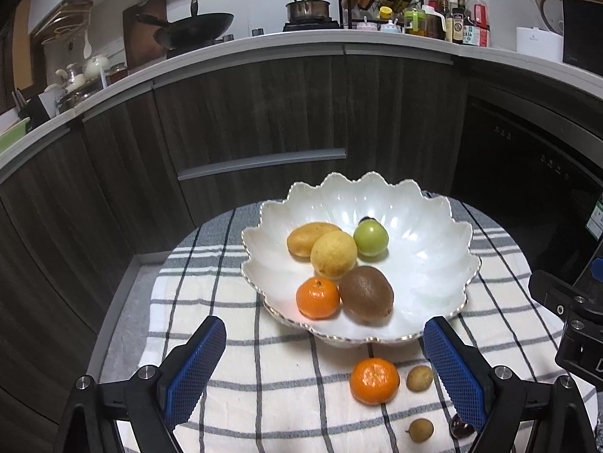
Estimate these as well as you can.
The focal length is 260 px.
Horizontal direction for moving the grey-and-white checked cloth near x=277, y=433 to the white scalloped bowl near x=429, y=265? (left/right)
right

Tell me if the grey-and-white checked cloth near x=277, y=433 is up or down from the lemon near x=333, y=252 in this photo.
down

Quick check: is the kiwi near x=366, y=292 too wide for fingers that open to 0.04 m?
yes

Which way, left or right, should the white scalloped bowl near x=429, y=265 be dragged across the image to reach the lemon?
left

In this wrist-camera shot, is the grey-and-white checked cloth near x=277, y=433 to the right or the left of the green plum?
left

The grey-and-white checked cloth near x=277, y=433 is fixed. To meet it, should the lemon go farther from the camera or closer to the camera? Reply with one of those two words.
closer

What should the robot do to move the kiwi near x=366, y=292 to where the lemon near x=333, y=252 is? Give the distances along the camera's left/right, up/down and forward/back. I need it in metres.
left: 0.032, up: 0.039, forward: 0.039

